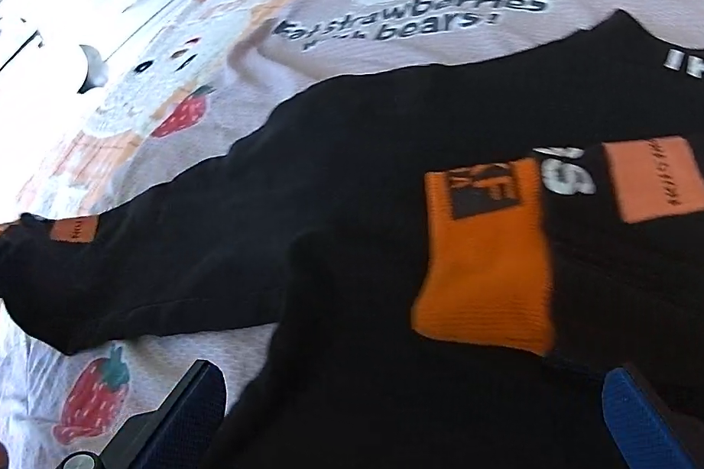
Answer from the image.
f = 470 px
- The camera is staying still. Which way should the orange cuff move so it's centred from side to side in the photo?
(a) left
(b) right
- a
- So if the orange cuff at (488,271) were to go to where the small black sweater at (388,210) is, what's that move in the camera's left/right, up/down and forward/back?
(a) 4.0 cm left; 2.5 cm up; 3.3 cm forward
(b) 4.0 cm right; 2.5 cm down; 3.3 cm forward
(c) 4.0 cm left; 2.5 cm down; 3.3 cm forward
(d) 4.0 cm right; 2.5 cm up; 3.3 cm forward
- a
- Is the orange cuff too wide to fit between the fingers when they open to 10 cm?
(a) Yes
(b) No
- b
